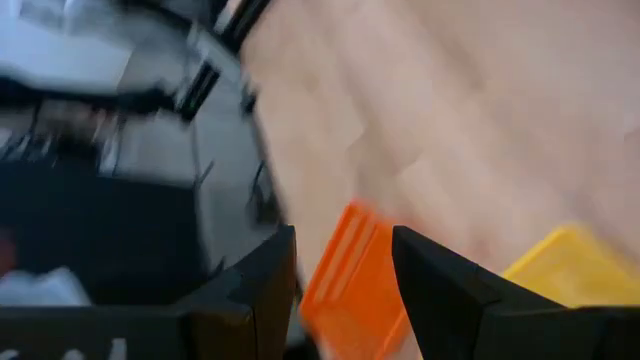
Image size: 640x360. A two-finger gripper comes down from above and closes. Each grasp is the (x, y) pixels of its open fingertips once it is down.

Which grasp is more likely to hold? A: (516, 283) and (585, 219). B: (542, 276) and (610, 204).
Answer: A

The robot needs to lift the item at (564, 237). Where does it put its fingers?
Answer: [[540, 225], [566, 277]]

